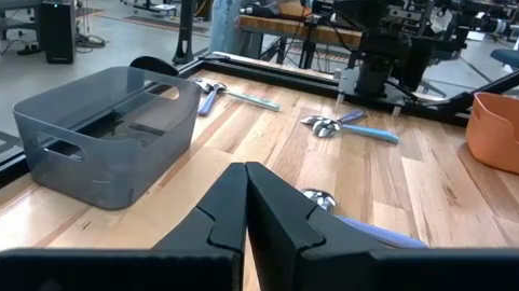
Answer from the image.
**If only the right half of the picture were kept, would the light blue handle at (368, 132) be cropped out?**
no

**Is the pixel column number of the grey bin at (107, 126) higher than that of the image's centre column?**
no

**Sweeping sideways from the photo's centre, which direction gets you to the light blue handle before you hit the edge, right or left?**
right

